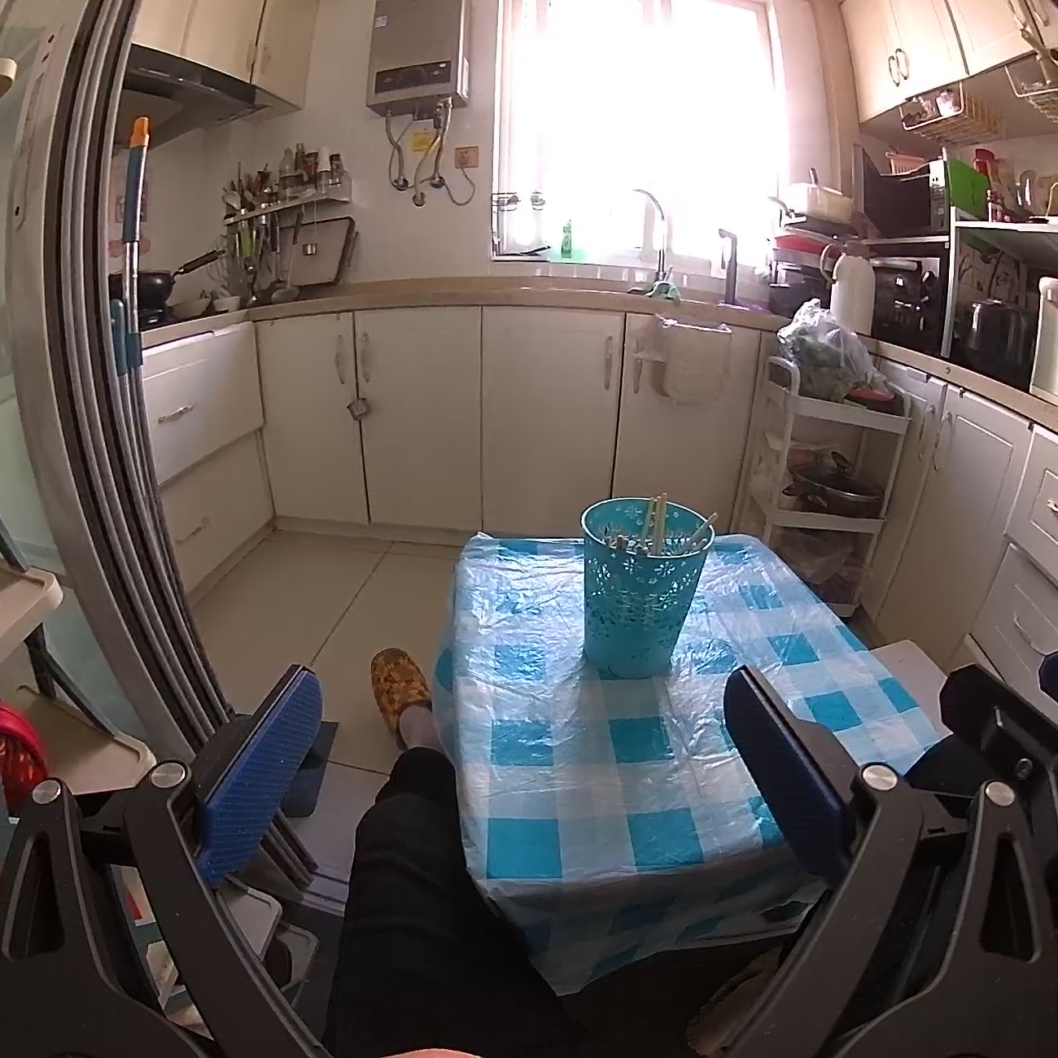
For a 0.2 m opening, is the teal perforated basket at pixel (x=642, y=587) narrow enough? (yes/no) Answer: yes
Could you estimate how far the blue-and-white checked cloth at pixel (x=628, y=781) is from the camera? Reply in plain English. Answer: From the lens, the blue-and-white checked cloth at pixel (x=628, y=781) is about 0.384 m away.
Camera-to-teal perforated basket at pixel (x=642, y=587) range? Reply in plain English. Answer: The range from the camera to the teal perforated basket at pixel (x=642, y=587) is 0.441 m.
please estimate depth for the white trolley at pixel (x=824, y=481)
Reply in plain English. Answer: The distance between the lens and the white trolley at pixel (x=824, y=481) is 1.088 m.
